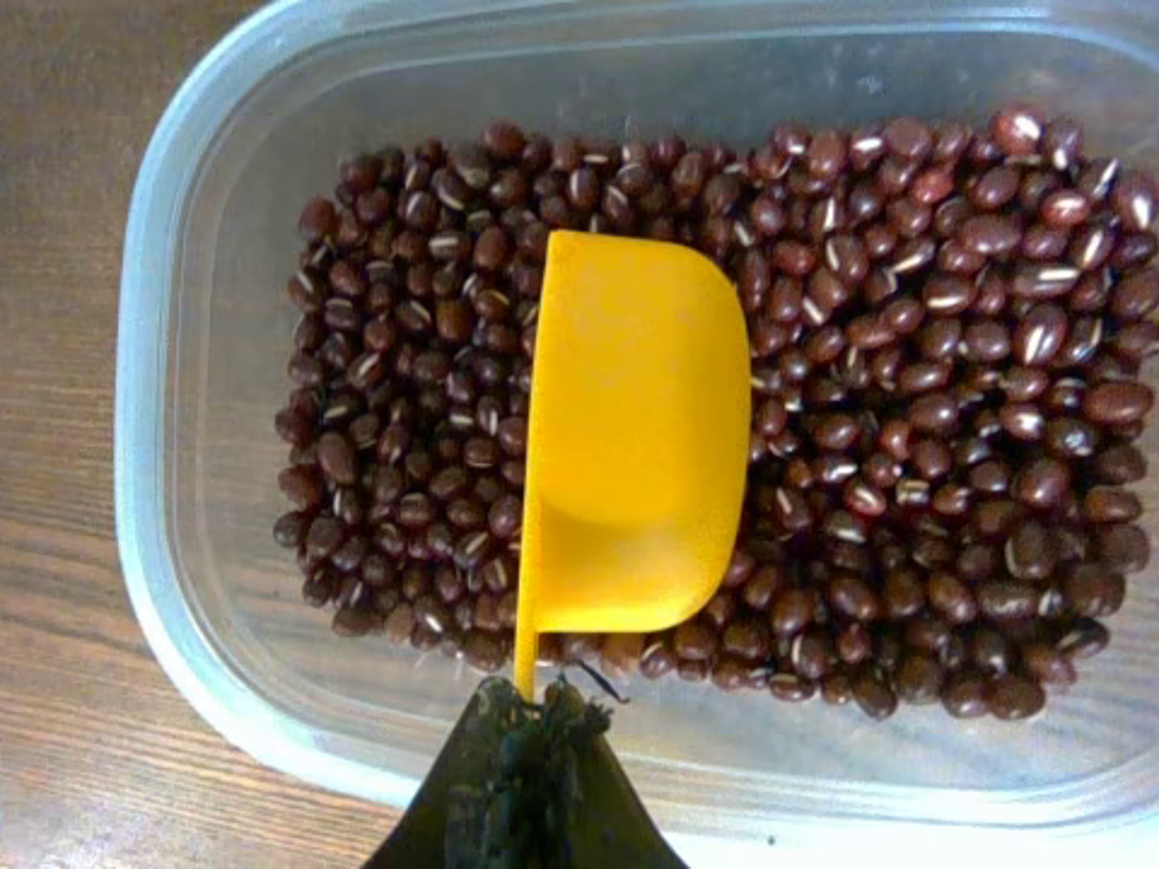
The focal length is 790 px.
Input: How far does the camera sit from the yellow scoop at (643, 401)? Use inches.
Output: 4.1 in
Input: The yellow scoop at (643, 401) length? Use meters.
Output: 0.055 m
